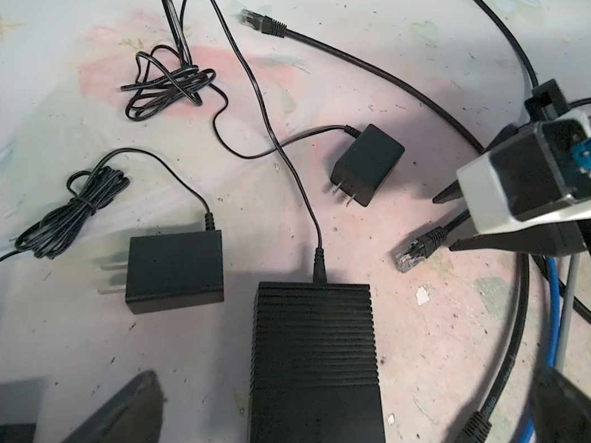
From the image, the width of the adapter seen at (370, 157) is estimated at 3.5 cm.
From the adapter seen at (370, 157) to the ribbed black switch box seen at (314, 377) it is 14.3 cm.
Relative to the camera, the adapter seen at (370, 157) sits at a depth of 28.0 cm.
